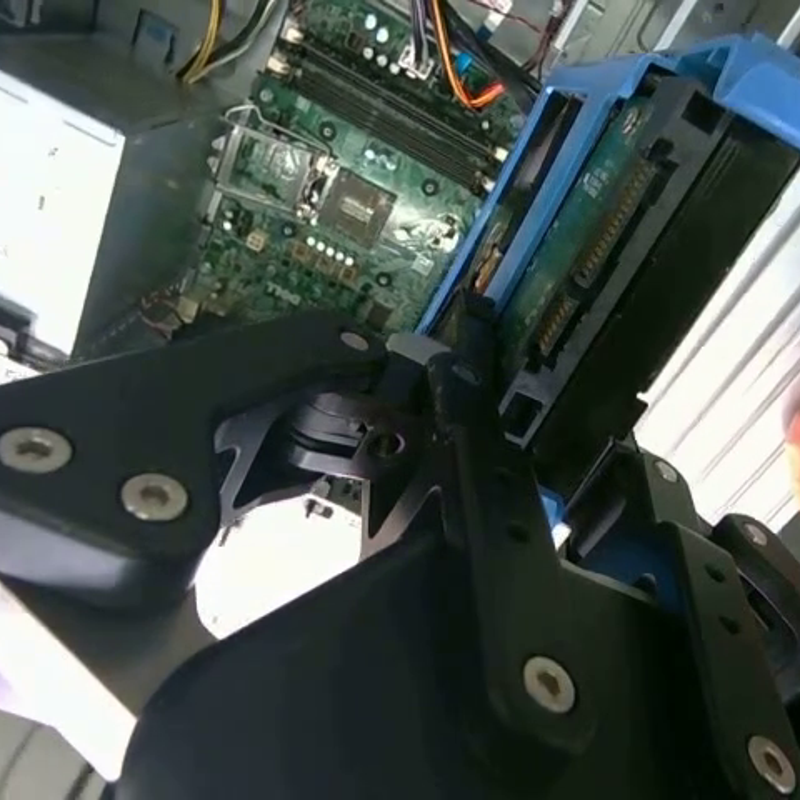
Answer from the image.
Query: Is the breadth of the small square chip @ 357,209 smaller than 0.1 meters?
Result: Yep
